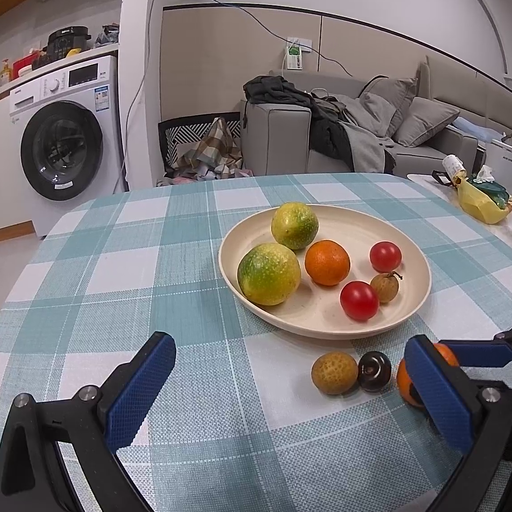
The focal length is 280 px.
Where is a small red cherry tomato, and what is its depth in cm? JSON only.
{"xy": [358, 298], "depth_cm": 19.9}
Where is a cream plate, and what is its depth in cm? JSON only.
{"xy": [310, 312], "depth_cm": 21.8}
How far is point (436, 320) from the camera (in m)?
0.217
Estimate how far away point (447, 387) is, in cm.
7.2
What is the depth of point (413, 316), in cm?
22.2
